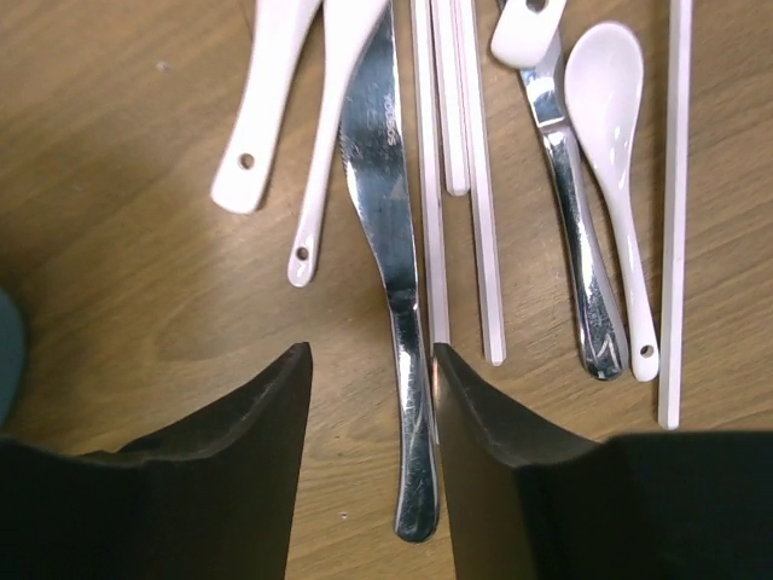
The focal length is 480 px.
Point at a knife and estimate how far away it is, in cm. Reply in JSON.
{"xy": [371, 129], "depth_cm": 16.5}
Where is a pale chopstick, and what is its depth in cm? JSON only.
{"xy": [678, 133], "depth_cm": 16.0}
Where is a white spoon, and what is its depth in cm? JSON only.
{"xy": [605, 67], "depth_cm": 14.9}
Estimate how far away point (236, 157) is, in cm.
16.8
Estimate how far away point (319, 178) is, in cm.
17.0
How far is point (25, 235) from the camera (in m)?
0.183
